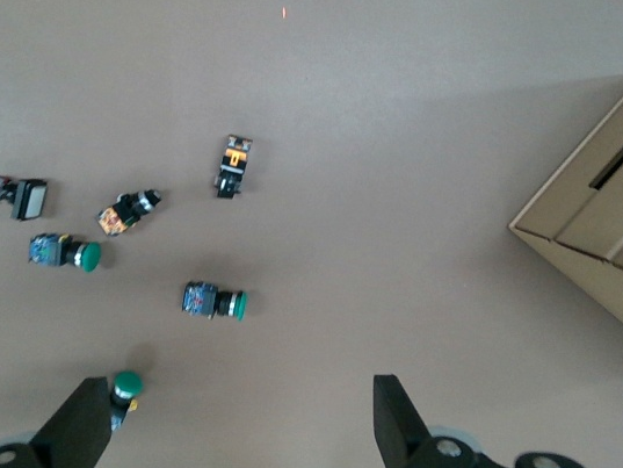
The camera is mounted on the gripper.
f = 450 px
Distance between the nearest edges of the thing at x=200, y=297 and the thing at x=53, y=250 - 11.4 cm
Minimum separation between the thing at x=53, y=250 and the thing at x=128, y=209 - 2.4 cm
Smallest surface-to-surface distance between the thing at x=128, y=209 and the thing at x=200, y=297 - 9.9 cm
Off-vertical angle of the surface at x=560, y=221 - 1°
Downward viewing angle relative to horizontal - 76°
